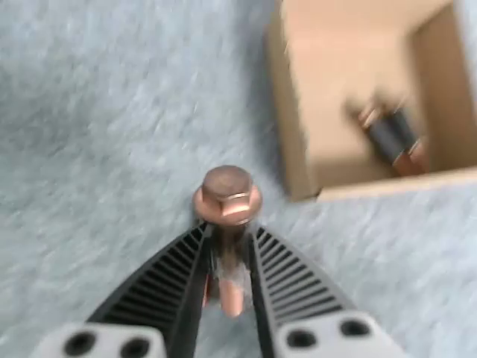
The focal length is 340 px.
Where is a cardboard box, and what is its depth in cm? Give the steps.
Position in the image: (335, 50)
Opposite edges: (276, 105), (470, 77)
Size in pixels = sqrt((470 - 276)^2 + (105 - 77)^2) = 196 px
Physical size ≈ 15.9 cm
Depth = focal length * physical size / size in pixels = 340 * 15.9 / 196 = 27.6 cm
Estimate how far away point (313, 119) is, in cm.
28.9
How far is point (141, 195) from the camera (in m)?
0.250
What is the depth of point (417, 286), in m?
0.282
